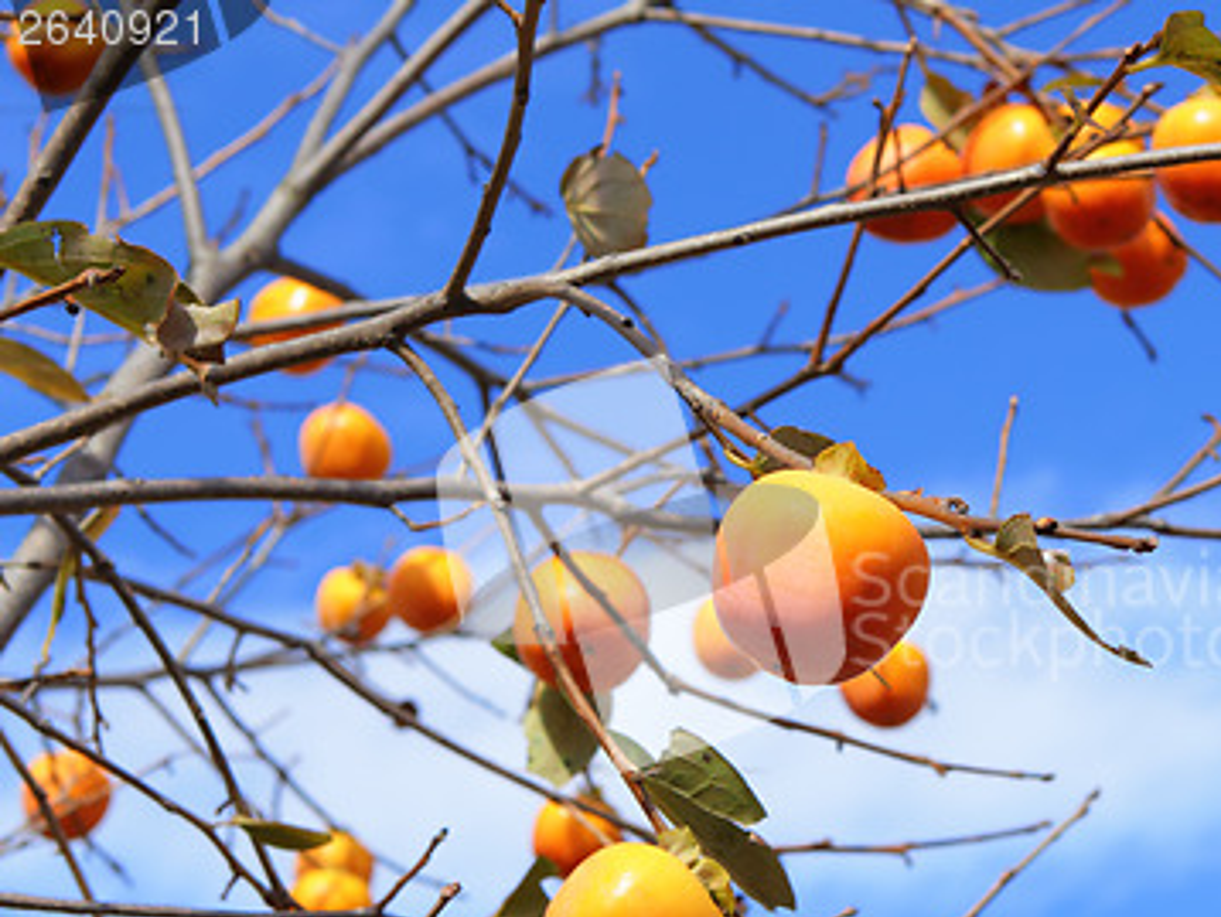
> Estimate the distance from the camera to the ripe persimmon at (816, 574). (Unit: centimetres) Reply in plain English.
Relative to the camera, the ripe persimmon at (816, 574) sits at a depth of 76.2 centimetres.
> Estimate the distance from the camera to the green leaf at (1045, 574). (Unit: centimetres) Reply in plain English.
Relative to the camera, the green leaf at (1045, 574) sits at a depth of 75.9 centimetres.
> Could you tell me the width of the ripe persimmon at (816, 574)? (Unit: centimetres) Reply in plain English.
For the ripe persimmon at (816, 574), the width is 6.9 centimetres.
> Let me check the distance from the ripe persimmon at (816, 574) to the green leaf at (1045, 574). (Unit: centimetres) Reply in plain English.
The segment joining the ripe persimmon at (816, 574) and the green leaf at (1045, 574) has a length of 7.3 centimetres.
